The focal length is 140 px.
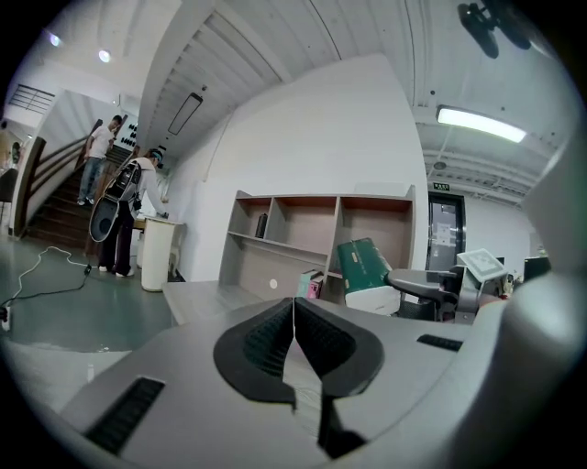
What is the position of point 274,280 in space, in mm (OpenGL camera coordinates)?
(-99, -258, -715)

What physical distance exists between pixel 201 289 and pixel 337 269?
2.288 feet

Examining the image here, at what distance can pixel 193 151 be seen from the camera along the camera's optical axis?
2237mm

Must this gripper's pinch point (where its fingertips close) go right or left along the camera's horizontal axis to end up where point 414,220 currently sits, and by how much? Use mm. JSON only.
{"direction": "right", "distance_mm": 354}

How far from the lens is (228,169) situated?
1.194m

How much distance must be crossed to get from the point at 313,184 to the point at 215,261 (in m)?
0.969

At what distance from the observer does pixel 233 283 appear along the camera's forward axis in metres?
0.841

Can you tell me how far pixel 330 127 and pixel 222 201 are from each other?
102.0 cm

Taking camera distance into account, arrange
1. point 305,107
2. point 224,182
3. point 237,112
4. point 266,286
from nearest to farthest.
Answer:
point 266,286, point 305,107, point 224,182, point 237,112

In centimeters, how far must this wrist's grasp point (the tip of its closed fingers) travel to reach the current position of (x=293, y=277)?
57.9

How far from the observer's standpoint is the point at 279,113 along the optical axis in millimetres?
980

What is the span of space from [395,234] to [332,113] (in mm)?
821

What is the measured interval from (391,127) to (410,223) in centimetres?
53.6

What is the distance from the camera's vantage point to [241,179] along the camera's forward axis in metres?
1.035

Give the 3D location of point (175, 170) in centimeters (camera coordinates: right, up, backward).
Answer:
(-336.5, 178.2, -306.2)

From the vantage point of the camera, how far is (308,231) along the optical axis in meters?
0.662

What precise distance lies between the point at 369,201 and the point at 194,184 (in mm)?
2144

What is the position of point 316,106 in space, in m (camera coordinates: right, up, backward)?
(0.170, 0.905, -0.779)

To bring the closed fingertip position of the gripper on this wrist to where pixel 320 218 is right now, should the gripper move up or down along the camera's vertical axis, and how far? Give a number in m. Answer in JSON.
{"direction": "up", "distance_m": 0.121}

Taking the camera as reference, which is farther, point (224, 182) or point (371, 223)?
point (224, 182)

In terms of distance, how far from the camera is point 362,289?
0.180 m

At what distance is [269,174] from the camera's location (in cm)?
87.5

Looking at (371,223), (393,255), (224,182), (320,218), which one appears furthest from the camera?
(224,182)

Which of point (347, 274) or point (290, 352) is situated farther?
point (290, 352)

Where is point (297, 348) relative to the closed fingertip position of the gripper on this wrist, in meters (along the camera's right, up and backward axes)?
(0.007, -0.332, -0.270)

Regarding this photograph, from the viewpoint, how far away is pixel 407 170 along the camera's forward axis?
1.506ft

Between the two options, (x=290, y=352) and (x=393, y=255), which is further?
(x=393, y=255)
